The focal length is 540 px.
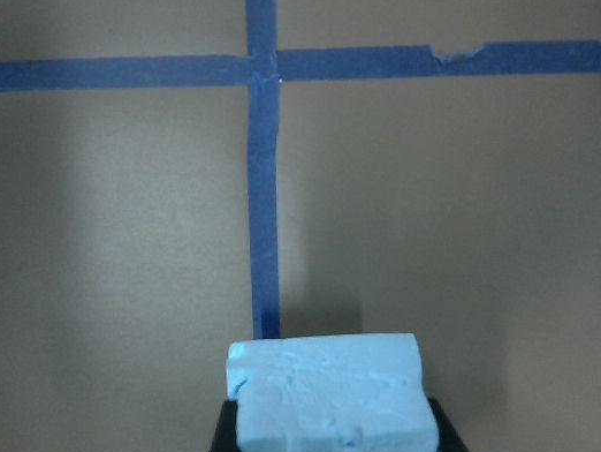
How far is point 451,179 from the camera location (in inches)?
7.14

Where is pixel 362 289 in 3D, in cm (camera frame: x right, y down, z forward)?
(2.2, 2.3, 19.2)

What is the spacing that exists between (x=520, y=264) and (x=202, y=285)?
0.113 meters

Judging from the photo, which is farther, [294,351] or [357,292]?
[357,292]

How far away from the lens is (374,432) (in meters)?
0.135

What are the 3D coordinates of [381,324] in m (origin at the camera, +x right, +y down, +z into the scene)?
(0.029, 0.036, 0.194)

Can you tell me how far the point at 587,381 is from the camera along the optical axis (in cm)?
19.4

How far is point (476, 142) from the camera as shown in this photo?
17.8 centimetres

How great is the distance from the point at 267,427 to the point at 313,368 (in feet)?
0.096

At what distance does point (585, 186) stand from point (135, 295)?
162mm

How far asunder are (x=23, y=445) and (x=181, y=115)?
15.1 centimetres

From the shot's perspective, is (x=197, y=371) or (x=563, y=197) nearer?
(x=563, y=197)

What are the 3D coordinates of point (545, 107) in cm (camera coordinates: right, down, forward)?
(7.9, -3.8, 17.5)

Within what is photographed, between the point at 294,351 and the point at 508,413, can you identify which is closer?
the point at 294,351

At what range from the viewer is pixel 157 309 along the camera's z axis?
199mm

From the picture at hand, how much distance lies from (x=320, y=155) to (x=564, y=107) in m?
0.080

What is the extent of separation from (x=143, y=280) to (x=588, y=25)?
6.75 inches

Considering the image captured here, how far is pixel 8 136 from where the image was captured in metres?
0.188

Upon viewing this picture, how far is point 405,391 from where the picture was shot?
0.150 m

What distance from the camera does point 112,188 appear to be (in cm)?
19.0

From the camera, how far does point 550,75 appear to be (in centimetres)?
17.2
